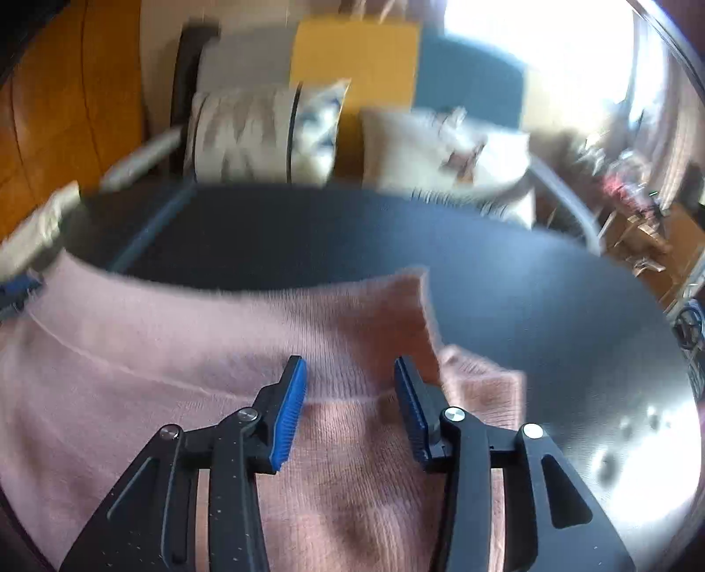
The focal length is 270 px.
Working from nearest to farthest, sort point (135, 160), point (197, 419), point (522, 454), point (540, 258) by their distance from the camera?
1. point (522, 454)
2. point (197, 419)
3. point (540, 258)
4. point (135, 160)

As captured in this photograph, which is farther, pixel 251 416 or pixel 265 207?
pixel 265 207

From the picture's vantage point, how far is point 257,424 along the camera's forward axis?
0.072 metres

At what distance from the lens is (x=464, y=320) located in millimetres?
171

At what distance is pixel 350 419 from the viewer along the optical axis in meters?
0.113

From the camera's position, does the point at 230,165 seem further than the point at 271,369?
Yes

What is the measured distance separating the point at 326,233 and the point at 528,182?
66.7 cm

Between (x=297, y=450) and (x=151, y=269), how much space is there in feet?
0.680

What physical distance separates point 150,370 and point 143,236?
0.194 m

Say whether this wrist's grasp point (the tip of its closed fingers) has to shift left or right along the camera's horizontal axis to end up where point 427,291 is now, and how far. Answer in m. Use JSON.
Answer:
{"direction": "right", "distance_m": 0.056}

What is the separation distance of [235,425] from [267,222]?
0.680ft

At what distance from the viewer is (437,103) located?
62.7cm

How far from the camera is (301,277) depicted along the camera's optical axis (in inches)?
7.66

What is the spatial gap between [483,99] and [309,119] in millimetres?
534

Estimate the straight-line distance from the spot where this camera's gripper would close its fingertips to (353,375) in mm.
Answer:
4

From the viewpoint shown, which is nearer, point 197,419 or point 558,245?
point 197,419

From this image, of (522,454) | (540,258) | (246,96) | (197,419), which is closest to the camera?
(522,454)

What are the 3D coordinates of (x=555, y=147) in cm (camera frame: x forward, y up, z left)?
(80.7, 65.9, -93.3)

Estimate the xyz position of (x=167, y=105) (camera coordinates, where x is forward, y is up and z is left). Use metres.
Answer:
(0.881, 0.950, 0.906)

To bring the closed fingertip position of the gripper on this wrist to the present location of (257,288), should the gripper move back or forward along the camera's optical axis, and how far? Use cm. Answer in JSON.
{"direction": "forward", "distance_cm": 5.8}

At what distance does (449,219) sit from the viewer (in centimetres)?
25.4

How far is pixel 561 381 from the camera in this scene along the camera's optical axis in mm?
136

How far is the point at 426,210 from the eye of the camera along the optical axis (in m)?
0.262

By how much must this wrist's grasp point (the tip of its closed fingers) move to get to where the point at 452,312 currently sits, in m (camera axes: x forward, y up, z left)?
(0.046, 0.024, -0.071)

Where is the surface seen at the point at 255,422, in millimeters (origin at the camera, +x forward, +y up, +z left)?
(72, -39, 28)

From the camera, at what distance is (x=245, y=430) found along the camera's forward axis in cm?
6.8

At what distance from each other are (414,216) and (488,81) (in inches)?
29.50
